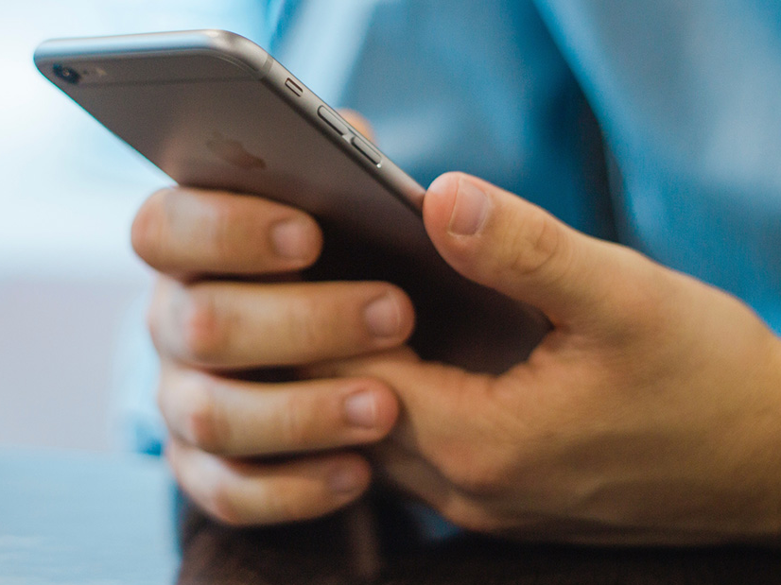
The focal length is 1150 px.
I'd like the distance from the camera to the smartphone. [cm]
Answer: 24.8
